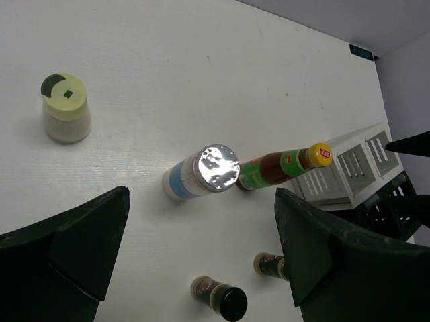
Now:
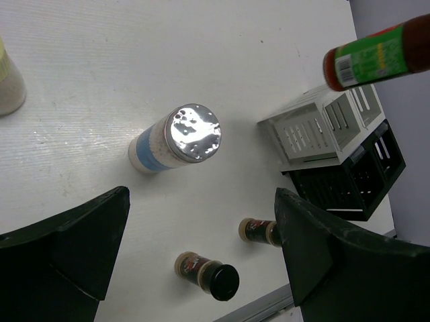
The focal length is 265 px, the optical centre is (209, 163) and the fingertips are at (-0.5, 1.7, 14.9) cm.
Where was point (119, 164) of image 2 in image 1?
[153, 189]
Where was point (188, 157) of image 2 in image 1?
[210, 186]
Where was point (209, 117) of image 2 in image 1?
[230, 155]
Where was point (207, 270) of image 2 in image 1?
[218, 291]
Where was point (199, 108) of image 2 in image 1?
[223, 148]
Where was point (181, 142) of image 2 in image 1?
[206, 174]
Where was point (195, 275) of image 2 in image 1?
[208, 296]
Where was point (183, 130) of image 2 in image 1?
[208, 164]
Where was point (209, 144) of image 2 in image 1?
[228, 177]
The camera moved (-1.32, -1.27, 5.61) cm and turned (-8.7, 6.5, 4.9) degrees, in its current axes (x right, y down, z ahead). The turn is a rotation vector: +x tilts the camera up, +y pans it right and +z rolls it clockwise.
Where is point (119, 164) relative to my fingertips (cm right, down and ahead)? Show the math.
In image 1: (153, 189)
Lens distortion: small
Corrected for the turn = (153, 189) rotated by (8.7, -6.5, -4.9) degrees = (122, 155)
Shift in y = 155 - 164 = -9 px, too small to triangulate
Depth by eye ≈ 36.2 cm
Right of the camera ≈ -12.5 cm
Down from the camera ≈ 0.1 cm
From the fingertips = (right, down, depth) - fingertips = (-12.5, 0.1, 36.2) - (-0.5, 1.7, 14.9) = (-12.0, -1.6, 21.3) cm
Would the fingertips close on that exact spot? no
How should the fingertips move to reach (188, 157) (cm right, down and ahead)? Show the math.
In image 1: (210, 186)
Lens distortion: small
Corrected for the turn = (210, 186) rotated by (8.7, -6.5, -4.9) degrees = (180, 147)
Shift in y = 147 - 157 = -10 px
Pixels from centre = 147 - 163 = -16 px
Depth = (focal length · move down - pixels from centre · move ahead) / shift = (265 · (-1.27) - (-16) · 5.61) / (-10) = (-336.55 - (-89.76)) / (-10) = -246.79 / (-10) = 24.7 cm
Right of the camera = (x - centre x) · depth / focal length = (188 - 209) · 24.7 / 265 = -2.0 cm
Down from the camera = (y - centre y) · depth / focal length = (157 - 163) · 24.7 / 265 = -0.6 cm
From the fingertips = (right, down, depth) - fingertips = (-2.0, -0.6, 24.7) - (-0.5, 1.7, 14.9) = (-1.5, -2.3, 9.8) cm
Would the fingertips close on that exact spot? no
